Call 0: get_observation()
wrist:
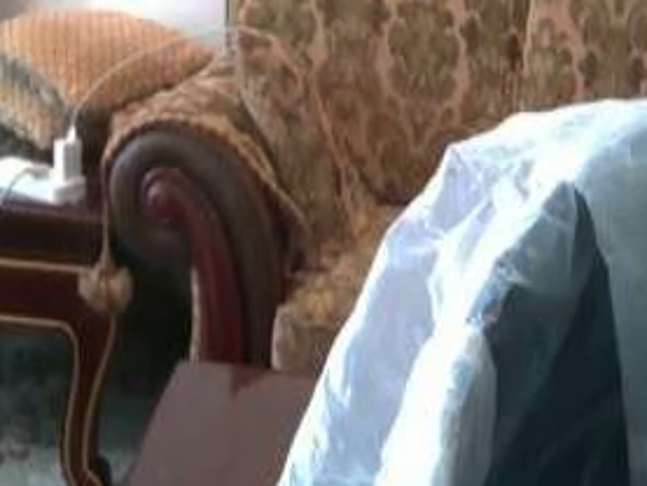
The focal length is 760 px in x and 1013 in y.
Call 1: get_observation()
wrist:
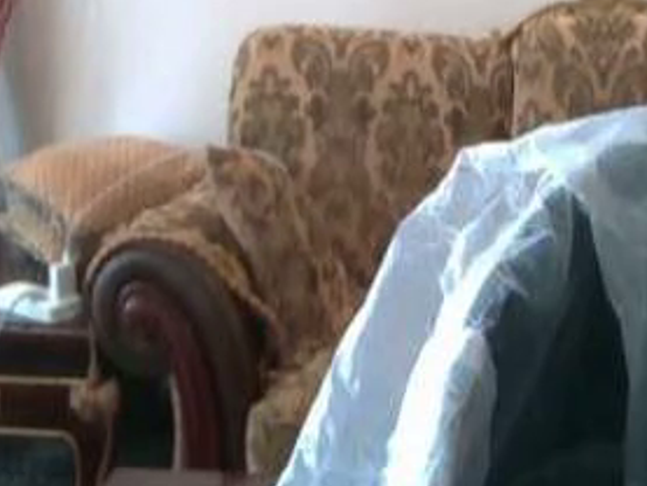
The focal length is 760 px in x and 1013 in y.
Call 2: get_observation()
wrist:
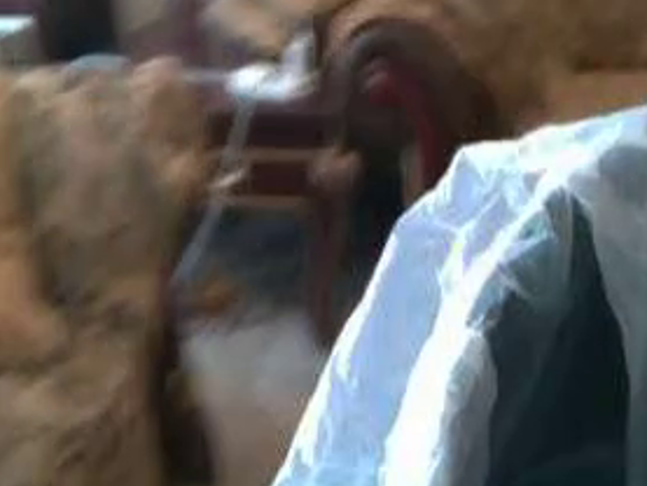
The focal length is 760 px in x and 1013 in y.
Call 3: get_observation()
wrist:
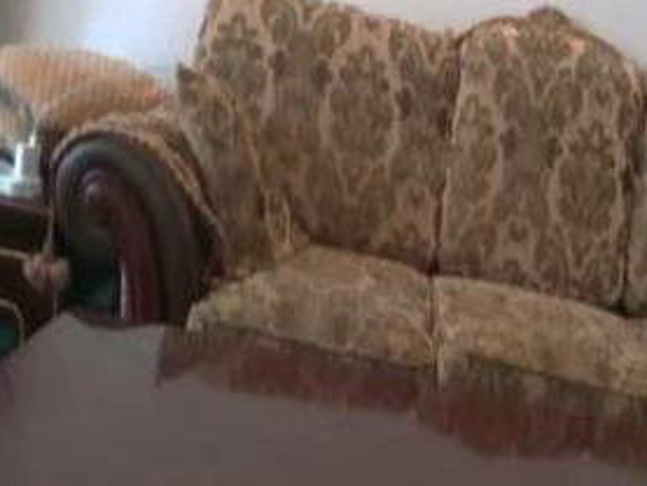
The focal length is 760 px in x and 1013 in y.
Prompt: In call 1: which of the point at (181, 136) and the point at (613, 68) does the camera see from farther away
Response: That would be the point at (181, 136).

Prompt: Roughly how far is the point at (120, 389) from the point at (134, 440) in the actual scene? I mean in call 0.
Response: That's roughly 0.10 m.

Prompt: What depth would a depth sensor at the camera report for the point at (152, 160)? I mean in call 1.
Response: It's 2.06 m away.

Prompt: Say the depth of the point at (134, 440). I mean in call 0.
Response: Roughly 1.67 m.

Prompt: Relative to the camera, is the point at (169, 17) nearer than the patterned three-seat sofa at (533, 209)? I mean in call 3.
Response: No.

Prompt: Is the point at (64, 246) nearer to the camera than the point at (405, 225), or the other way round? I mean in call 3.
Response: The point at (64, 246).

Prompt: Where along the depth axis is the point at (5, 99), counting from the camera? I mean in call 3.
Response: I'd estimate 2.10 m.

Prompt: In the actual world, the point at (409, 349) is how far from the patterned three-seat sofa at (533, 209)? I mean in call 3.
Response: Around 0.71 m, point to point.

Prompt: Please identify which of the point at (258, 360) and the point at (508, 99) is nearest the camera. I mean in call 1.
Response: The point at (258, 360) is closer.

